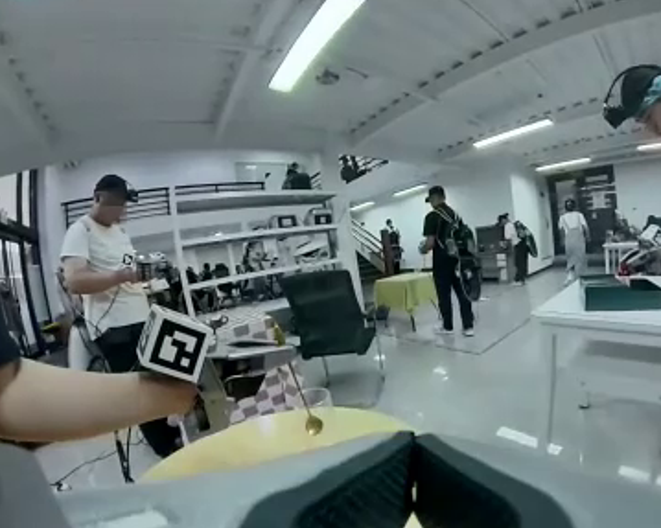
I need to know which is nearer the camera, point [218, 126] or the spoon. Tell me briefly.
The nearer one is the spoon.
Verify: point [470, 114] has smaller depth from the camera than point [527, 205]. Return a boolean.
True
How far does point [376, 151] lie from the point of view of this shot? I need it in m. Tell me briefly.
I'd say 4.65 metres.
